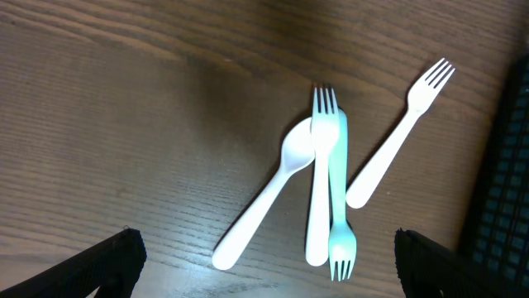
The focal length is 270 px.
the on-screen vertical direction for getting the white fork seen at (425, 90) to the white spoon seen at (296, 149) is down
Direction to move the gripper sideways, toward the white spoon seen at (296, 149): right.
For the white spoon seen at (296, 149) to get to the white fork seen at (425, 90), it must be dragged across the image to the right.
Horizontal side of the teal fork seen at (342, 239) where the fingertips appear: left
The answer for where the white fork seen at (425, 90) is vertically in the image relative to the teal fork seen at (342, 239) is up.
